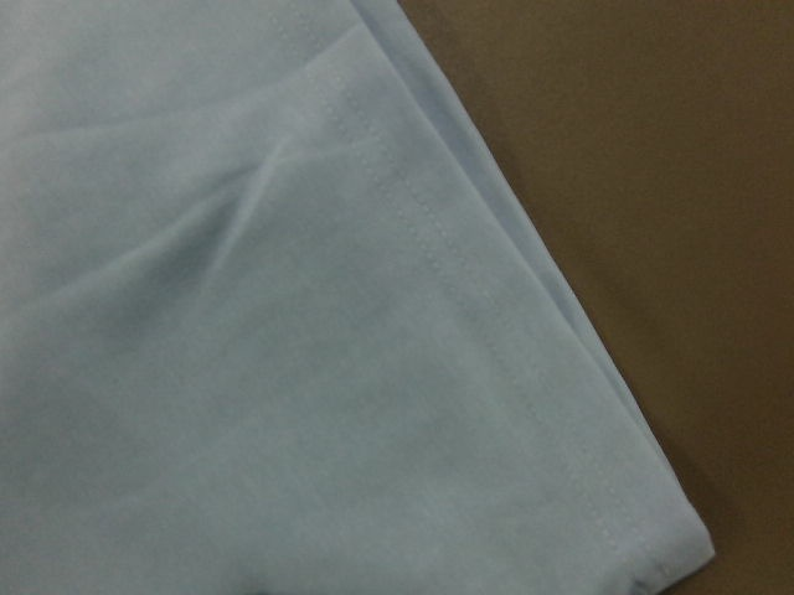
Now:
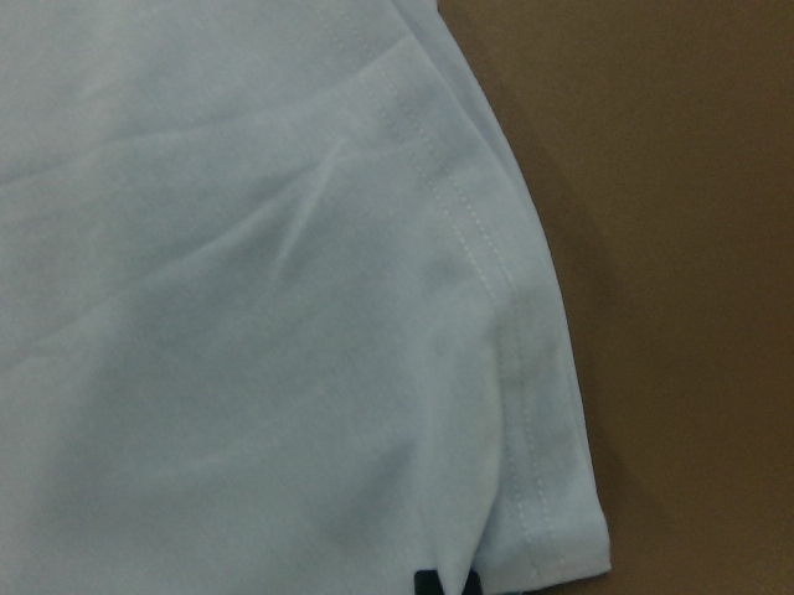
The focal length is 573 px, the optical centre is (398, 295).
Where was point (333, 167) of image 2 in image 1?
[274, 169]
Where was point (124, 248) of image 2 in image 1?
[32, 257]
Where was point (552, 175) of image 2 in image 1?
[522, 180]
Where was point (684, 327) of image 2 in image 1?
[671, 354]
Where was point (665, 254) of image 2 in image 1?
[649, 270]
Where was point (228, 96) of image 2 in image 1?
[159, 88]
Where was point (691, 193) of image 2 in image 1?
[677, 203]
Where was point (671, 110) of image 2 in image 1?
[654, 111]
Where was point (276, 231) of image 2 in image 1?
[207, 239]
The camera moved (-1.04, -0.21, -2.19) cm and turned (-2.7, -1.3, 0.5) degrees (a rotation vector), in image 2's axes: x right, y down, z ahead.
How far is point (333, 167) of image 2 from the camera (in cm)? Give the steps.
Match in image 1: (274, 169)
Lens distortion: small
With the camera's turn undone = (274, 169) rotated by (2.7, 1.3, -0.5) degrees = (285, 142)
Disparity in x = 285 − 333 = -48 px
Pixels from centre = 285 − 398 = -113 px
Depth = (focal length × move right − pixels from centre × move ahead) / disparity = (573 × (-1.04) − (-113) × (-2.19)) / (-48) = (-595.92 − 247.47) / (-48) = -843.39 / (-48) = 17.6 cm
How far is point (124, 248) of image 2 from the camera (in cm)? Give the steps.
Match in image 1: (32, 257)
Lens distortion: small
With the camera's turn undone = (32, 257) rotated by (2.7, 1.3, -0.5) degrees = (48, 234)
Disparity in x = 48 − 124 = -76 px
Pixels from centre = 48 − 398 = -350 px
Depth = (focal length × move right − pixels from centre × move ahead) / disparity = (573 × (-1.04) − (-350) × (-2.19)) / (-76) = (-595.92 − 766.5) / (-76) = -1362.42 / (-76) = 17.9 cm
